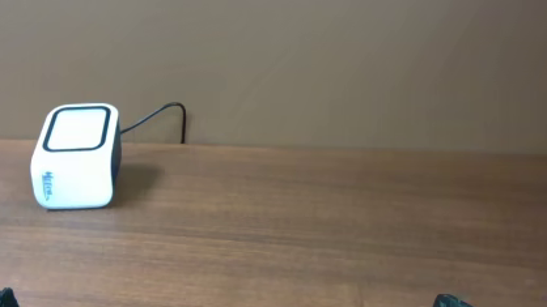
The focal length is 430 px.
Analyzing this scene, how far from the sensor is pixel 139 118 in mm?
620

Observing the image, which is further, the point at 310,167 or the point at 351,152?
the point at 351,152

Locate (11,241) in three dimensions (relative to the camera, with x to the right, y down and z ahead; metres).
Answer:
(-0.266, 0.089, 0.401)

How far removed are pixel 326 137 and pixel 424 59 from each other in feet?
0.54

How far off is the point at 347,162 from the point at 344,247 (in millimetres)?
190

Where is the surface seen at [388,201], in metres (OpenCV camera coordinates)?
(0.130, 0.056, 0.505)

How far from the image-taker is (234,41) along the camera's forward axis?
1.868 ft

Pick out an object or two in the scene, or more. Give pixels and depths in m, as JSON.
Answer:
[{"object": "scanner", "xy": [77, 158], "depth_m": 0.442}]

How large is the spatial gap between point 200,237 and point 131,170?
7.14 inches

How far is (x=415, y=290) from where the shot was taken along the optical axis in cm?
37.4

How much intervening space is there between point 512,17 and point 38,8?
0.61 meters

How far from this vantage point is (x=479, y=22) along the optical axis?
55.9 centimetres

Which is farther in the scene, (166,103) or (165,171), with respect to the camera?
(166,103)

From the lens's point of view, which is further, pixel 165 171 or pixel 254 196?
pixel 165 171

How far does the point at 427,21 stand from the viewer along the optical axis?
558 mm

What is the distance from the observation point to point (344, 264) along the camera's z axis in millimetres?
398

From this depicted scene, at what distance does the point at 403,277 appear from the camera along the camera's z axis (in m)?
0.39

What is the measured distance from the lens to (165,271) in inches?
14.80
